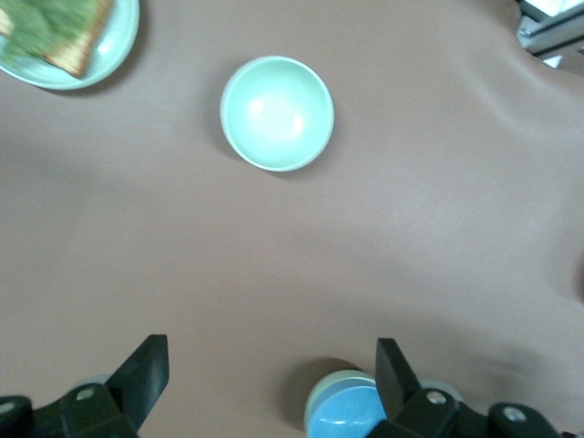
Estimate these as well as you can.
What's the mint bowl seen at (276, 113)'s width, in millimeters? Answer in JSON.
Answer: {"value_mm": 141}
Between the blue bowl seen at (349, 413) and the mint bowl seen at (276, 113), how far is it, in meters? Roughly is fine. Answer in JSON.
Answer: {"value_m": 0.47}
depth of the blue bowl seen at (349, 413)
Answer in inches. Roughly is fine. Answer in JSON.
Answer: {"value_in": 22}
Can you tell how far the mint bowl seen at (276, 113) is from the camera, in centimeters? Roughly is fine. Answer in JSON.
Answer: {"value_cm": 48}
